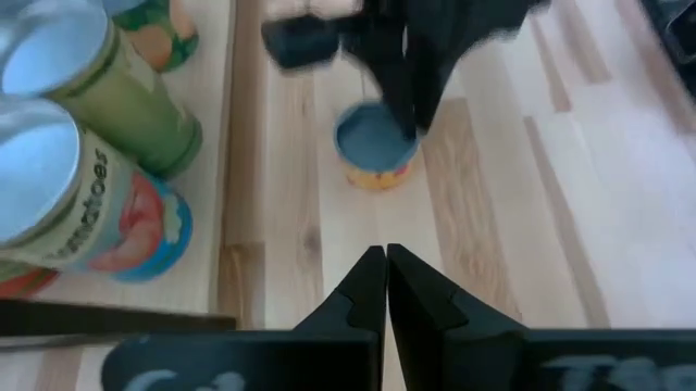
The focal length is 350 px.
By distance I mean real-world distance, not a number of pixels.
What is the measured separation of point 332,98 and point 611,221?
0.248 meters

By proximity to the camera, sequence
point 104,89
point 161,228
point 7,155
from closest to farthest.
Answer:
point 7,155 → point 104,89 → point 161,228

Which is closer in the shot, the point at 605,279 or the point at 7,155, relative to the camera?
the point at 7,155

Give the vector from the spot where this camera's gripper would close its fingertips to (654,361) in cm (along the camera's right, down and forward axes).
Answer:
(2.1, -0.2, -7.4)

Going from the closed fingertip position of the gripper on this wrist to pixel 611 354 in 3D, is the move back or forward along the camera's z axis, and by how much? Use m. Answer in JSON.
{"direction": "back", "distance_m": 0.074}

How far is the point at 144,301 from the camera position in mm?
217

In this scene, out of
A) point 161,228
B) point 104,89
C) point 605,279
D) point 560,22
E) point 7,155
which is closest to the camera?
point 7,155

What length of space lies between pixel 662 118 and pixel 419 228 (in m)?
0.231

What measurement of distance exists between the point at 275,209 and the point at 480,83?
214 mm

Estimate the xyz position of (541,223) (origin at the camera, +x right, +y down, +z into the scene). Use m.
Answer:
(0.145, 0.018, 0.268)

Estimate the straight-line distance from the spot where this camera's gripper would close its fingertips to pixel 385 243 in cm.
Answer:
16.0

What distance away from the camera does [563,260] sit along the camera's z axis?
0.257 metres

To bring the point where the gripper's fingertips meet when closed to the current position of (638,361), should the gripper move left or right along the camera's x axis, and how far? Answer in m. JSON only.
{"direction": "right", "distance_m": 0.019}

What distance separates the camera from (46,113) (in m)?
0.154

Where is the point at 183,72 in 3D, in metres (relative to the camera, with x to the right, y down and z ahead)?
(-0.139, -0.105, 0.290)

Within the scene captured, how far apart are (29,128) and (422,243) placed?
235 mm

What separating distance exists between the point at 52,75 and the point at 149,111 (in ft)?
0.150

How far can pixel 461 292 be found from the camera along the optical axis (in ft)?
0.239

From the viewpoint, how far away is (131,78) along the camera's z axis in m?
0.183

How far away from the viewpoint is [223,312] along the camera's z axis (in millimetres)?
255

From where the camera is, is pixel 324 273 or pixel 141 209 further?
pixel 324 273

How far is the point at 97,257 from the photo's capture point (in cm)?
17.1

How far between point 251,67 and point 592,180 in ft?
1.033

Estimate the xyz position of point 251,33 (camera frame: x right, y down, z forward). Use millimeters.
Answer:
(-101, -169, 355)

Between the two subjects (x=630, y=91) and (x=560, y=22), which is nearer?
(x=630, y=91)

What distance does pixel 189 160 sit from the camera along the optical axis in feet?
0.824

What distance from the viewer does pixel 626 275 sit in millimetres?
250
